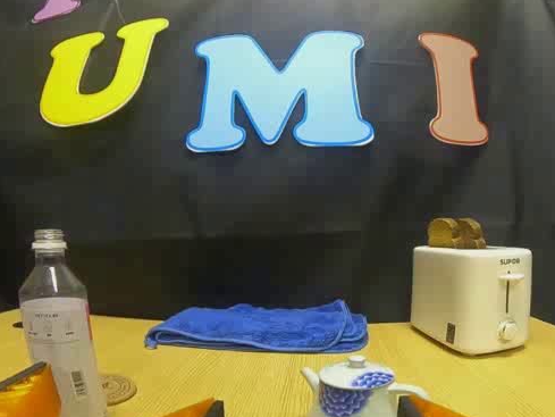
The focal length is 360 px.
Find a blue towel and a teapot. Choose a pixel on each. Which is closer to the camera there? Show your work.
Blue towel: at (324, 328), depth ≈ 56.0 cm
Teapot: at (354, 389), depth ≈ 23.6 cm
Comparison: 23.6 < 56.0
Answer: teapot
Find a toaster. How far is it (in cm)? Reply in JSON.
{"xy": [470, 281], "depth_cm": 45.0}
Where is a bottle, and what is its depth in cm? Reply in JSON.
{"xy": [51, 292], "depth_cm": 22.8}
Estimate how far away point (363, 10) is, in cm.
65.0
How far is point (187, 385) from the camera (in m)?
0.380
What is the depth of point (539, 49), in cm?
65.6
